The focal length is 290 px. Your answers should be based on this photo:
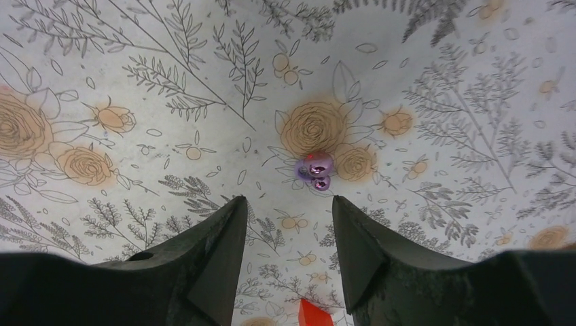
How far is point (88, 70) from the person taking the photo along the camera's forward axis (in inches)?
5.92

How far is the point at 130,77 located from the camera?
0.155 m

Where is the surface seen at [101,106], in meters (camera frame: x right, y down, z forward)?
(-0.104, -0.033, 0.161)

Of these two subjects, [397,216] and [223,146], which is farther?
[397,216]

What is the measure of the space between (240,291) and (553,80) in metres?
0.287

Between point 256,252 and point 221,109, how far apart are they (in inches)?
4.85

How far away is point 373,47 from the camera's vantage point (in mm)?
167

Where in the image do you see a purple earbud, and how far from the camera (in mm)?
[314,170], 187 mm

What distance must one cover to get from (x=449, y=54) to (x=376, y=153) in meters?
0.074

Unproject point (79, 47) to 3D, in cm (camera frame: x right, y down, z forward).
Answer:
(-10.5, -5.9, 14.4)

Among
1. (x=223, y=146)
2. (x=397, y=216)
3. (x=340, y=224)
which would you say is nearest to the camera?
(x=340, y=224)

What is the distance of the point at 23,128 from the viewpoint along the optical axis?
160mm

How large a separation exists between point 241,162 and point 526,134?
0.211 metres

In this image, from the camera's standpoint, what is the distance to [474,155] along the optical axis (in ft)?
0.722

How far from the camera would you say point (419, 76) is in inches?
7.09

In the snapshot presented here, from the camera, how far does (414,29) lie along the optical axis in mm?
165

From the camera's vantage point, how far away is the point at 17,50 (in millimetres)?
141

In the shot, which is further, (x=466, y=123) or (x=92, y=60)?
(x=466, y=123)
